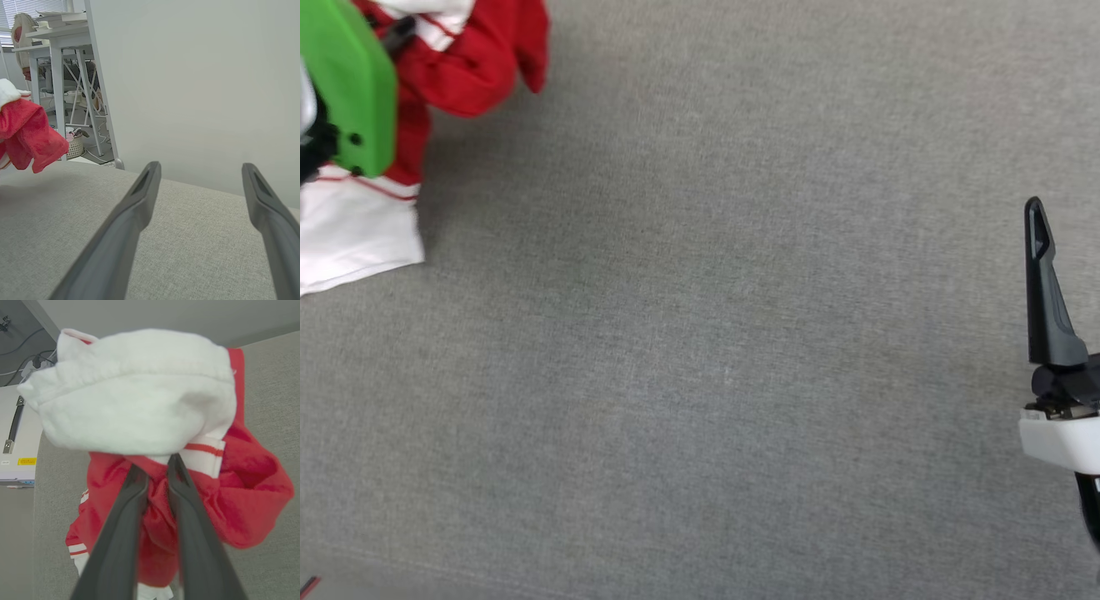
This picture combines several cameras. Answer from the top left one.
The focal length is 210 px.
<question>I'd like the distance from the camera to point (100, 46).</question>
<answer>70.7 centimetres from the camera.</answer>
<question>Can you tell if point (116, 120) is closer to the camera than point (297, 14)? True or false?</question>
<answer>False</answer>
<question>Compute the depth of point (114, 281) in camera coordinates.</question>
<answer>Roughly 6.3 centimetres.</answer>
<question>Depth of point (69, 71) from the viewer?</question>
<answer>About 238.7 centimetres.</answer>
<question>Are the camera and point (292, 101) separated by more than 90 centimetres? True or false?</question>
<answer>False</answer>
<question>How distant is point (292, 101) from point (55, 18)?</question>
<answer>Around 92.9 centimetres, point to point.</answer>
